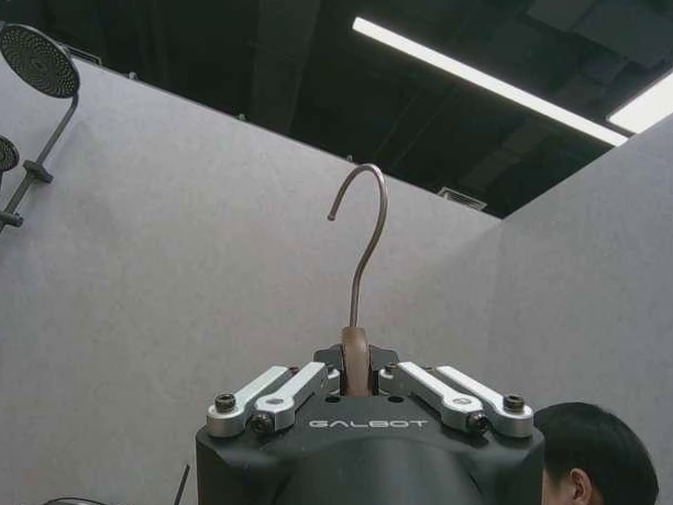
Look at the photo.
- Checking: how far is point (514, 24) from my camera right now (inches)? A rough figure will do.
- 120 inches
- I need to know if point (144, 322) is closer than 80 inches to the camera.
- yes
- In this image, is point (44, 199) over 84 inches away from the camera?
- no
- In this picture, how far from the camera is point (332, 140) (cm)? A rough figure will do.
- 485 centimeters
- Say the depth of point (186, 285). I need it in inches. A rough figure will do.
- 59 inches
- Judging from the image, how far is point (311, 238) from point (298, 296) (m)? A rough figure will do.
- 0.24 meters
